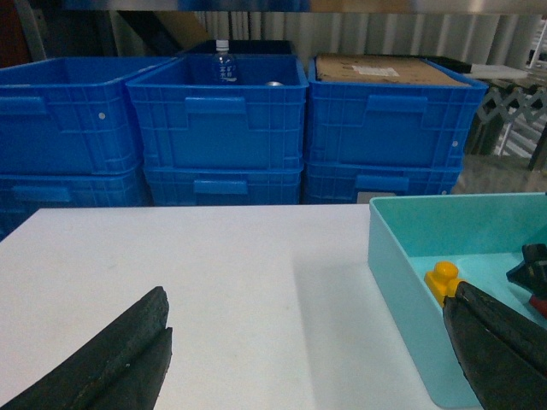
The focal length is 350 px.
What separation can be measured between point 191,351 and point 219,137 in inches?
15.21

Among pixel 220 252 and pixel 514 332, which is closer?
pixel 514 332

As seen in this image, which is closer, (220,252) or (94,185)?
(220,252)

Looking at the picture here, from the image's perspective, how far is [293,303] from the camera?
1.428 ft

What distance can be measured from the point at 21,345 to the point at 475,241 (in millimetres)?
593

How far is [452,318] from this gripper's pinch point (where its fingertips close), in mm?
41

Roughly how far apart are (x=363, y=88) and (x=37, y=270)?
59.5 cm

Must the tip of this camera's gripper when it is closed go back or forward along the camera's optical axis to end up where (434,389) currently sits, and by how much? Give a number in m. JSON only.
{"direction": "forward", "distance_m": 0.218}

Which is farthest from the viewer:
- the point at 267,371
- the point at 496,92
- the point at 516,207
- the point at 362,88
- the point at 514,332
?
the point at 496,92

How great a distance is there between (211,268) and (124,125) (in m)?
0.31

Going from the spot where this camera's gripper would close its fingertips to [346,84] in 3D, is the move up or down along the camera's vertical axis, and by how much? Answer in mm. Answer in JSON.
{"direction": "up", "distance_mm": 260}

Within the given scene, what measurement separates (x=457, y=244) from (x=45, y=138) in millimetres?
695

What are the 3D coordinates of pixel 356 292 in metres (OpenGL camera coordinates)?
(0.094, -0.099, -0.453)

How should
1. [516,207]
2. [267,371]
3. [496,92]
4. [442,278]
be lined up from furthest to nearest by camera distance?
[496,92], [516,207], [442,278], [267,371]

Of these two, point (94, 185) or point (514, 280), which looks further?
point (94, 185)

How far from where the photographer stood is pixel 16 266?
0.49 metres

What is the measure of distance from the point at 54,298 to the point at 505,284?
0.59 m

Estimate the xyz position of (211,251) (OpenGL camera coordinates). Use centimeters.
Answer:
(-11.2, -5.4, -53.1)

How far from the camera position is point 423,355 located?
13.14 inches

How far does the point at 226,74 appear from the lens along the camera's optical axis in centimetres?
86.9

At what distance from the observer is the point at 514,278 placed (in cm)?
42.5

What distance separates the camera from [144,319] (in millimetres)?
88

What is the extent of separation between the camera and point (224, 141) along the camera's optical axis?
633 millimetres

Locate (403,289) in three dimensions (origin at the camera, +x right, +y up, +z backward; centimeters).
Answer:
(12.5, -7.7, -36.5)

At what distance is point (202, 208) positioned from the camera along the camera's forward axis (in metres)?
0.64

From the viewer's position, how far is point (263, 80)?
0.96m

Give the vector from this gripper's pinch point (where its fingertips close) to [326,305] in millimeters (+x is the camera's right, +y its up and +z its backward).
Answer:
(44, -88, -334)
